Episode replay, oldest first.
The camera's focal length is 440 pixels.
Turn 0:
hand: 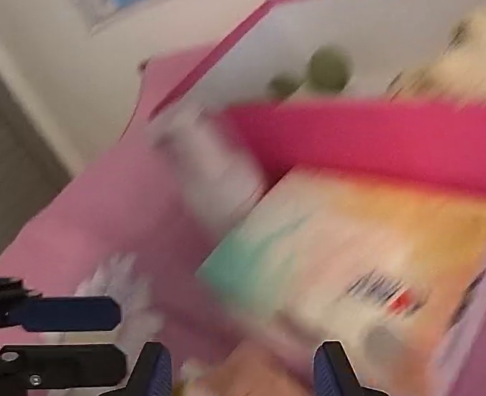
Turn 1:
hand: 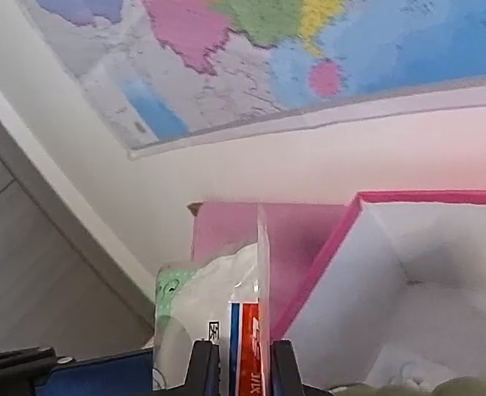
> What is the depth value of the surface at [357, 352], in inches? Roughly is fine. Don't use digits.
eleven inches
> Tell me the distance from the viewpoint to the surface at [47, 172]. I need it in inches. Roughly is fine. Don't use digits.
fifty-two inches
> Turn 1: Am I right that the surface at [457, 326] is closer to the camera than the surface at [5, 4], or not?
yes
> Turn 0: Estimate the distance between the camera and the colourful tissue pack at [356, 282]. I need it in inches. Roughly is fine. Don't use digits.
seven inches
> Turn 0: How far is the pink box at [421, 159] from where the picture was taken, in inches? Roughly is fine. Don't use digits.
eight inches
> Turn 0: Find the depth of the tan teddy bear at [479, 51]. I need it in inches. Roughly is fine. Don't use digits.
seven inches
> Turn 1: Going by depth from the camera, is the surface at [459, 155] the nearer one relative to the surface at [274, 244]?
yes
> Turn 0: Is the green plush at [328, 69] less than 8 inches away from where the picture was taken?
no
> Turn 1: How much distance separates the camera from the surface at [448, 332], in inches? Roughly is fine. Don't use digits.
eleven inches
